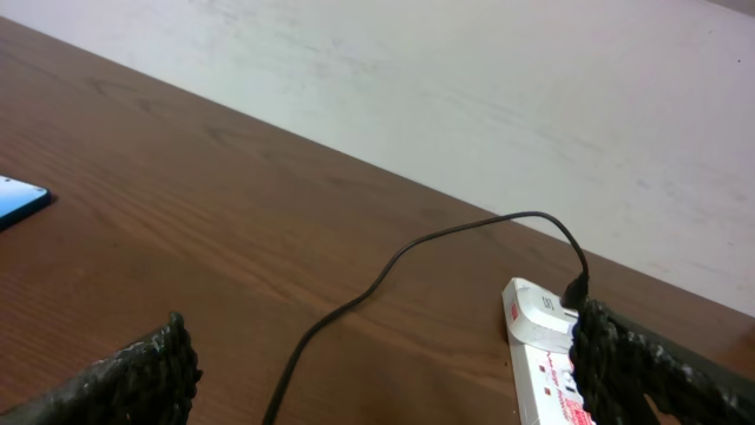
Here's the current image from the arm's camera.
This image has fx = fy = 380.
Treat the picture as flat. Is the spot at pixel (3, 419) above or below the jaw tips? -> Below.
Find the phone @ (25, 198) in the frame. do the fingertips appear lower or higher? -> Lower.
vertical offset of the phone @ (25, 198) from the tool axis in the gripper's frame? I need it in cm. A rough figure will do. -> 5 cm down.
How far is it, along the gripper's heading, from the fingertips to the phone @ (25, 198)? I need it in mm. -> ~217 mm.
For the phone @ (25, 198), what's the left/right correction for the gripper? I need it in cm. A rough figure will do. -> 29 cm left.
